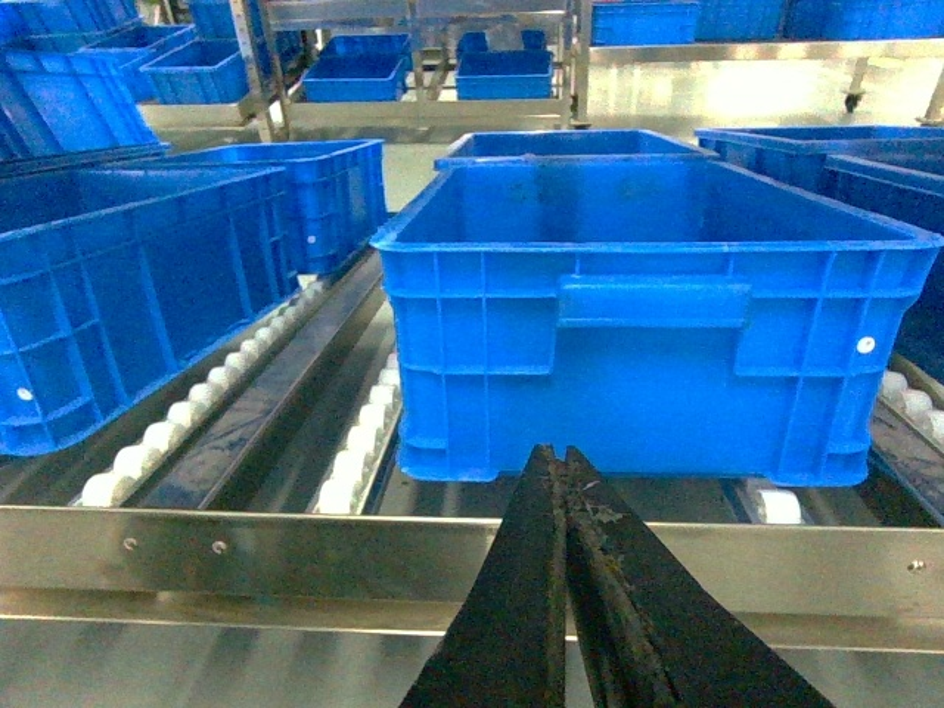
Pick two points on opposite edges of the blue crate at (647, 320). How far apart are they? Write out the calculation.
True size: about 29.5 cm
Edges: (396, 317), (899, 323)
Apparent size = sqrt((899 - 396)^2 + (323 - 317)^2) = 503 px
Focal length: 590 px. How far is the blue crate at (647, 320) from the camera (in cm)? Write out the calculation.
Distance from the camera = focal length * true size / apparent size = 590 * 29.5 / 503 = 34.6 cm
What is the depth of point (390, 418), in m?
0.53
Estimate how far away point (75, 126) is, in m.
1.01
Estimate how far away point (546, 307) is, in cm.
34.5
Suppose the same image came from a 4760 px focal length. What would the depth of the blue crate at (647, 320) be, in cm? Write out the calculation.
Distance from the camera = focal length * true size / apparent size = 4760 * 29.5 / 503 = 279.2 cm
